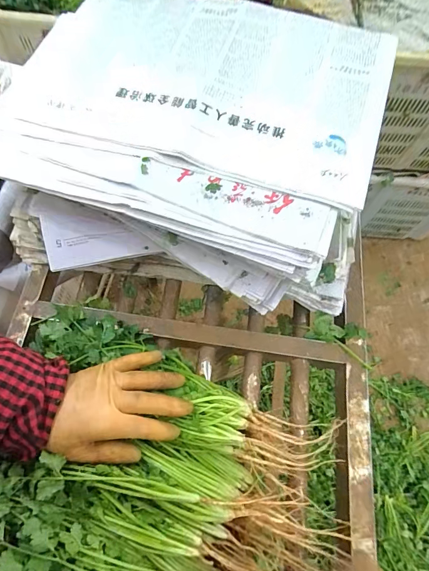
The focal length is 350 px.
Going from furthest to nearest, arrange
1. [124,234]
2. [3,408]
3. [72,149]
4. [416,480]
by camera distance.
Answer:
[416,480] → [124,234] → [72,149] → [3,408]

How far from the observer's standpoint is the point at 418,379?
129.3cm

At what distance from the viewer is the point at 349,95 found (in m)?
0.437

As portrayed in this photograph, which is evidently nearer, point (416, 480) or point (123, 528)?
point (123, 528)

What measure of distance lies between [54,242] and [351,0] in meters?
1.063

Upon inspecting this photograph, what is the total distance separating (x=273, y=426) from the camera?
39.4 cm

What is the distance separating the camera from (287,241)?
13.88 inches

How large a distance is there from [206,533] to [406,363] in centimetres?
121.7

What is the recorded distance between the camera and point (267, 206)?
36.9 cm

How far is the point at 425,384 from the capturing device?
4.211ft

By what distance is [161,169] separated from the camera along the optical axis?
0.370 metres

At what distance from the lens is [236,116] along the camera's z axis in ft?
1.345

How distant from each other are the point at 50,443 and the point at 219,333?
224 mm

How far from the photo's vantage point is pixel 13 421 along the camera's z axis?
12.11 inches

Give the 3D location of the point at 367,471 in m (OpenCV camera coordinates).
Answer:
(0.164, 0.202, 0.383)

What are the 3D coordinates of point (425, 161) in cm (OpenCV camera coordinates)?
(63.3, -37.3, 115.4)

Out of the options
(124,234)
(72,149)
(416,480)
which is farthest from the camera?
(416,480)

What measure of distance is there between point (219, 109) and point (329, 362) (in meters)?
0.326

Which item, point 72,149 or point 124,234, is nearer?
point 72,149

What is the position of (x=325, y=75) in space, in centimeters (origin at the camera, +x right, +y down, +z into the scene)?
(13.0, -24.9, 44.9)

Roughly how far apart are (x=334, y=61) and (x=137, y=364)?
43.2cm

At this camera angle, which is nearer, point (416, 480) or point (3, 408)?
point (3, 408)

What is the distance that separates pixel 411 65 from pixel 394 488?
113.8cm
